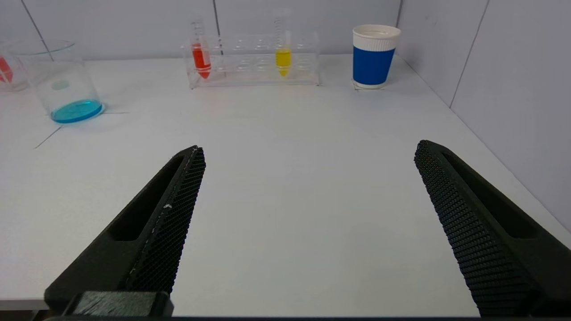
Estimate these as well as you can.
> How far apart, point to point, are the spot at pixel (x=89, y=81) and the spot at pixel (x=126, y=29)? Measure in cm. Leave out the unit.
26.7
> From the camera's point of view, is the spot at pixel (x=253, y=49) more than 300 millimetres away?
yes
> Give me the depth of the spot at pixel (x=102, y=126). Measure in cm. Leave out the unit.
42.6
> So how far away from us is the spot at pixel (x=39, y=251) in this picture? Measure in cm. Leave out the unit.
25.5
